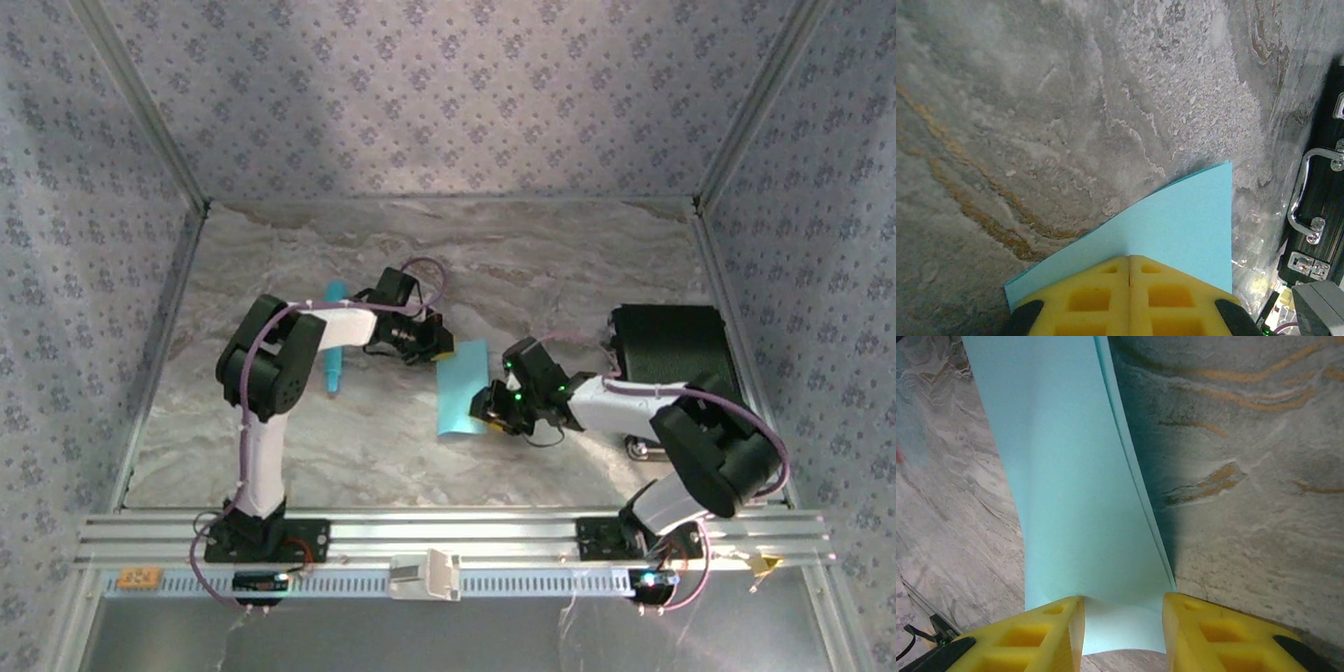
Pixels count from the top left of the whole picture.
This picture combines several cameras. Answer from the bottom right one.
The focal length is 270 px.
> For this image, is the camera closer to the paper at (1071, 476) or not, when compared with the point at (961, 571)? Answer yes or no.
Yes.
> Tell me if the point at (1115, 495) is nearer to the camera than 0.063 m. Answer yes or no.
No.
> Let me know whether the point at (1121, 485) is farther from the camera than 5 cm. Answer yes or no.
Yes.
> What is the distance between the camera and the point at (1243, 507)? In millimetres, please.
67 mm.
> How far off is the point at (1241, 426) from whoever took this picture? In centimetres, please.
6.1 cm.
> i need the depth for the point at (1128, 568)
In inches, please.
3.8 in.
